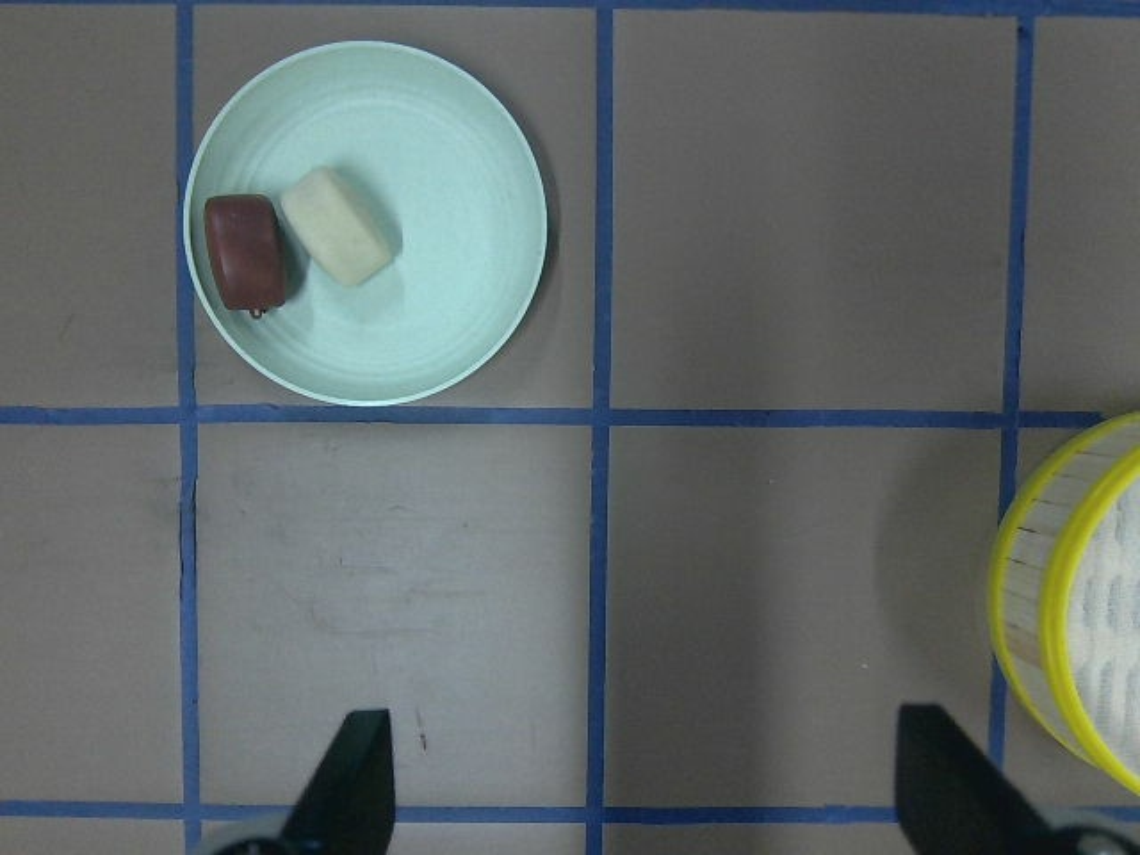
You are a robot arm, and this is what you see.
Query: Planning a pinch grasp on the plate at (437, 159): how wide is it?
(A) 9.3cm
(B) 20.2cm
Result: (B) 20.2cm
Query: Where along the depth axis is the plate at (437, 159), counting from the camera?
(A) 73.5cm
(B) 113.5cm
(C) 175.4cm
(D) 47.6cm
Result: (D) 47.6cm
